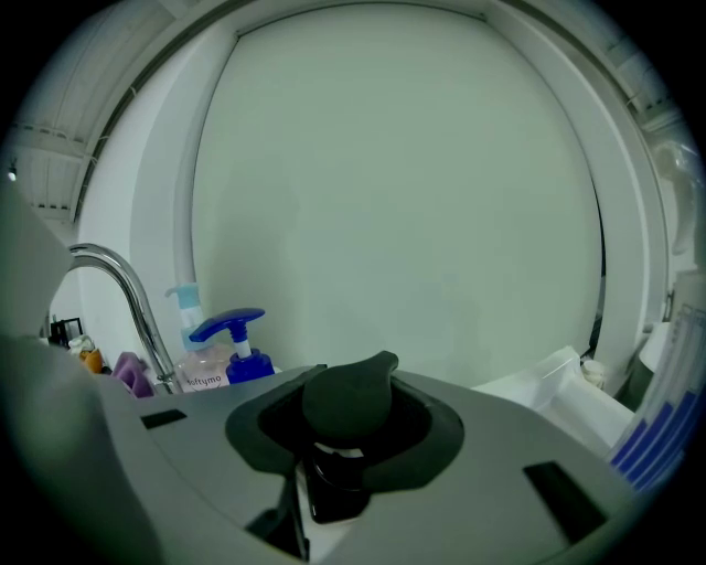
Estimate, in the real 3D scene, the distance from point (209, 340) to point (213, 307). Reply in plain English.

Roughly 36.3 cm.

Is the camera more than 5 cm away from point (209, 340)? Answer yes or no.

yes

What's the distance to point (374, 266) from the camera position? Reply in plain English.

Estimated at 32.8 cm.

